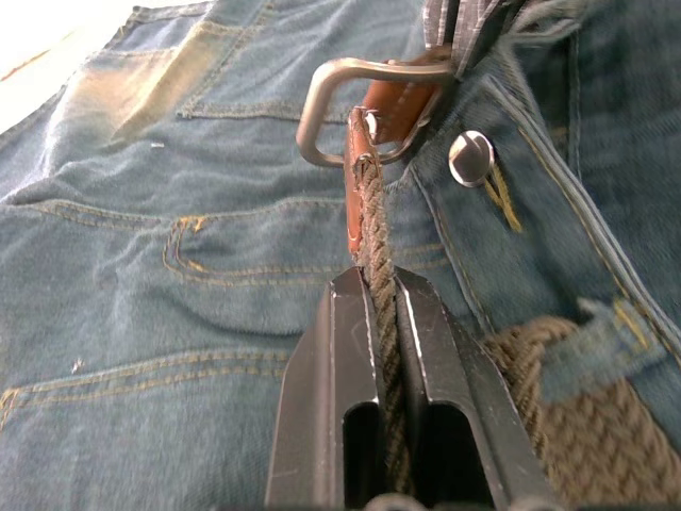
<question>distance from the belt @ (375, 229) to the metal button @ (470, 157) in cm? No need to be exact. Answer in JSON.</question>
<answer>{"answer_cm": 6}</answer>
<question>Out of the metal button @ (470, 157) and the belt @ (375, 229), which one is the farther away? Answer in JSON.</question>
<answer>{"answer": "metal button"}</answer>
<question>Is the point at (127, 335) nearer than 9 cm to the camera or not? Answer in JSON.</question>
<answer>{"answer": false}</answer>
<question>Is the point at (253, 141) at a shallower depth than the point at (558, 393)? Answer in JSON.</question>
<answer>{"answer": false}</answer>
<question>Taking depth into account, what's the distance between the point at (558, 393) and the point at (127, 335) in cm? No need to be exact. Answer in JSON.</question>
<answer>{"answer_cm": 16}</answer>
<question>Length of the straight line joining the point at (253, 141) and the point at (77, 65) in cm? No need to be exact. Answer in JSON.</question>
<answer>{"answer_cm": 33}</answer>
